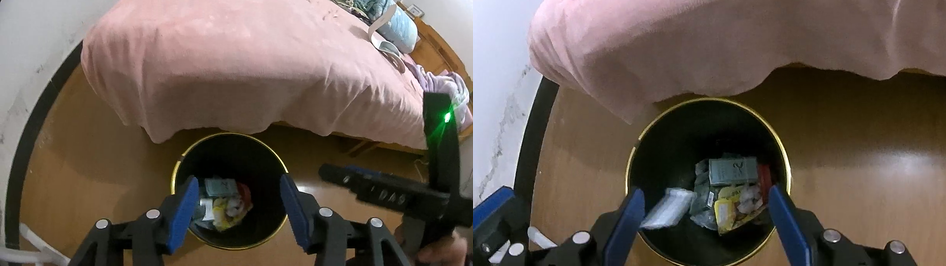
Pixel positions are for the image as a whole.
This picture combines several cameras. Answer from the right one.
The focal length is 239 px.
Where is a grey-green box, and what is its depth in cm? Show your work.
Location: (733, 172)
Endpoints: (709, 173), (757, 168)
Span in pixels = sqrt((757 - 709)**2 + (173 - 168)**2) = 48 px
True span ~ 10.2 cm
Distance from the camera = focal length * true span / span in pixels = 239 * 10.2 / 48 = 50.8 cm
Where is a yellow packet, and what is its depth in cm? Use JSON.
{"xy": [730, 213], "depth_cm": 46.8}
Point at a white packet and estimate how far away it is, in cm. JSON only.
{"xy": [667, 207], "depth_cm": 40.0}
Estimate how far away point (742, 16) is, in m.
0.227
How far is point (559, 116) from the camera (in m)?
0.890
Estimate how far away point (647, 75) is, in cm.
33.7
